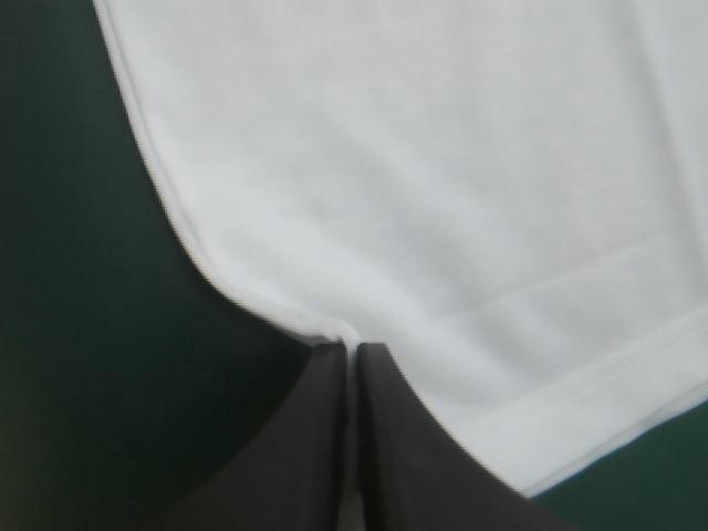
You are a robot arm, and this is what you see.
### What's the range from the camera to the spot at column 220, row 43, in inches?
Close to 5.8 in.

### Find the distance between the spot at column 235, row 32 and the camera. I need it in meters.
0.149 m or so.

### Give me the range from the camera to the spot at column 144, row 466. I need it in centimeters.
It's 13.2 cm away.

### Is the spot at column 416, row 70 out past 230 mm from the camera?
No.

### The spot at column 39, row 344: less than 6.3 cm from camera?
No.

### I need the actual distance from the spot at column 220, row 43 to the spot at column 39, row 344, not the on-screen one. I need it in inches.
Straight line: 3.5 in.

